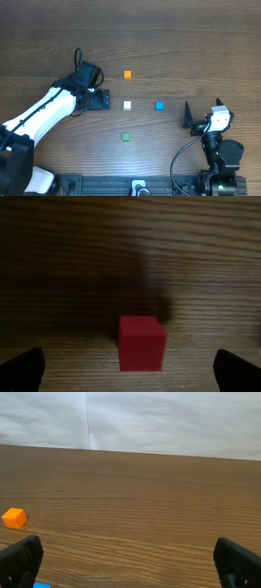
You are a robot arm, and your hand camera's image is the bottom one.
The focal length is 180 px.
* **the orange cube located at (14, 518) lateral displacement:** Left: 21 cm
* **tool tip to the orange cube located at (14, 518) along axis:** 18 cm
